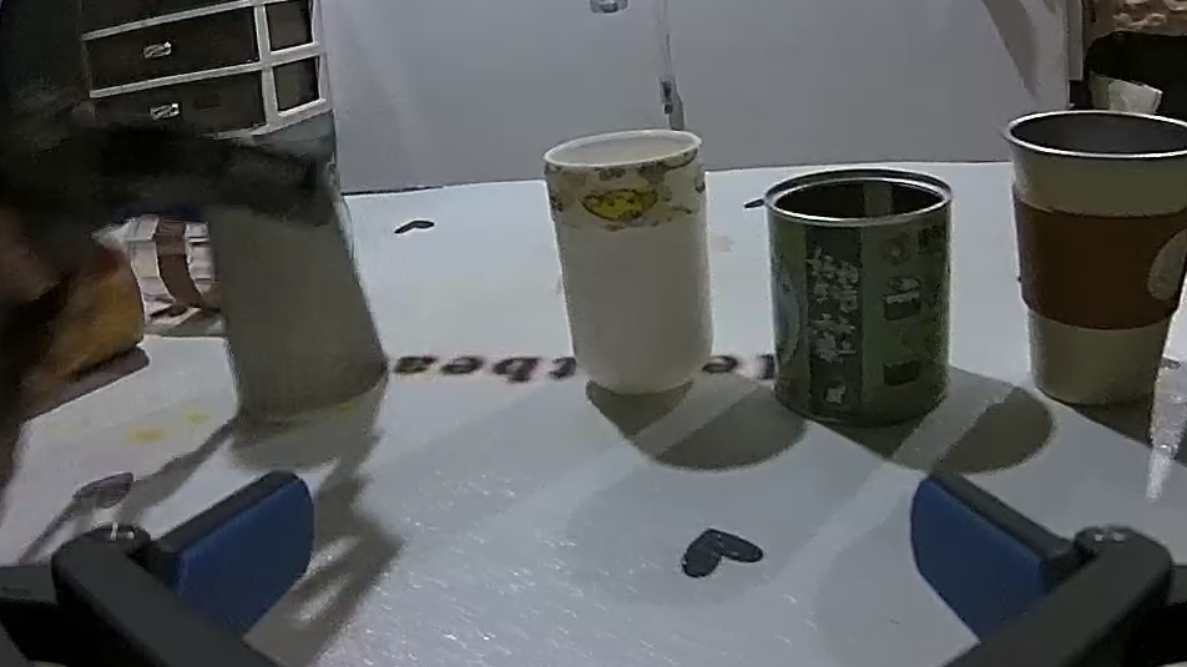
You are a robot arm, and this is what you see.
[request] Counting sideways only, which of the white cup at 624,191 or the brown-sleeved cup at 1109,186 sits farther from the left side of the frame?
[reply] the brown-sleeved cup
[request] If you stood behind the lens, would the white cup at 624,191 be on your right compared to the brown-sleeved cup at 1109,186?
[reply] no
